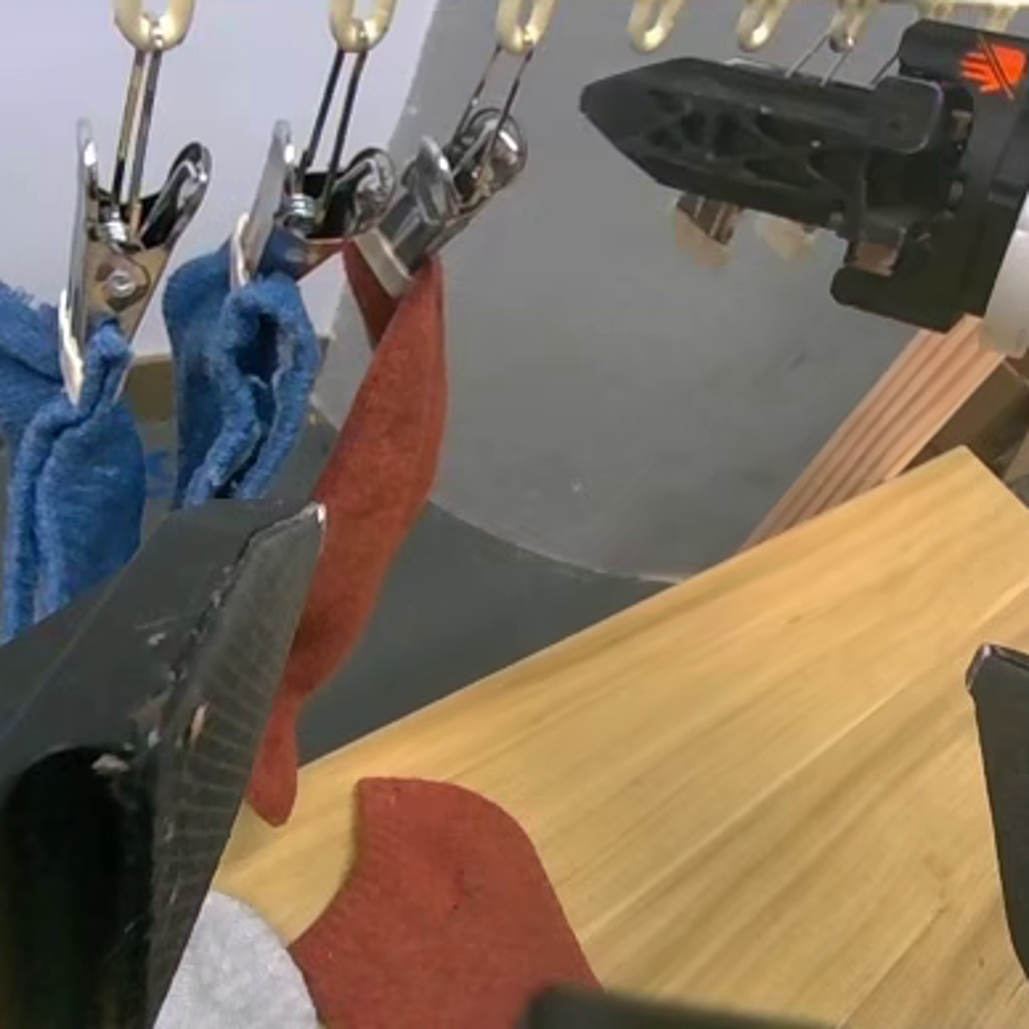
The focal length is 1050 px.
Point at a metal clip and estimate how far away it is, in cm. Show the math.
Location: (452, 179)
Edge pixels: (423, 142), (491, 198)
Apparent size = sqrt((491 - 423)^2 + (198 - 142)^2) = 88 px
Actual size: about 1.7 cm
Distance = focal length * actual size / apparent size = 1050 * 1.7 / 88 = 20.3 cm
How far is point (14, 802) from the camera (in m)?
0.06
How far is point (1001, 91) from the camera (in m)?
0.22
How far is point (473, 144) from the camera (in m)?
0.20
